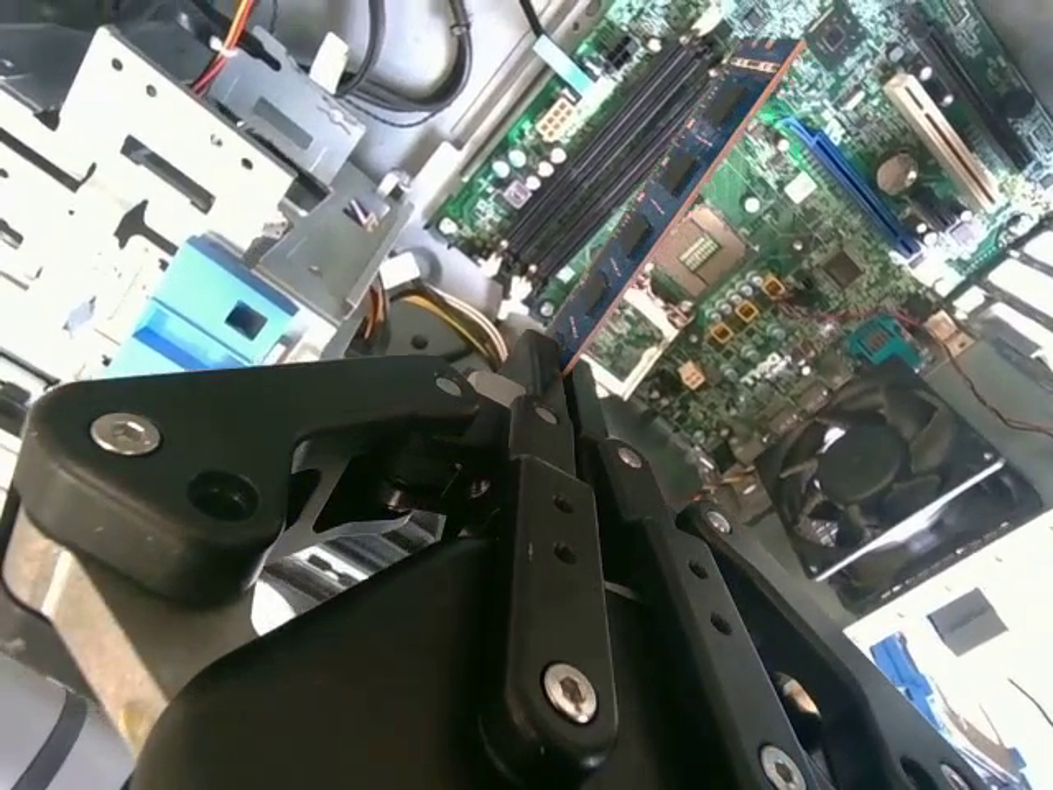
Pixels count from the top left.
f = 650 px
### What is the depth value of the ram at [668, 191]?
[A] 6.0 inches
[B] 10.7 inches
A

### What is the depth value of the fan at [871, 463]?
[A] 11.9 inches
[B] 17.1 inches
A

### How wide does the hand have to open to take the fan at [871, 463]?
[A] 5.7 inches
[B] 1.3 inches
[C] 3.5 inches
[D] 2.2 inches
C

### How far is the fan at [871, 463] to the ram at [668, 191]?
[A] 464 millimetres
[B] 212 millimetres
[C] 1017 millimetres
B

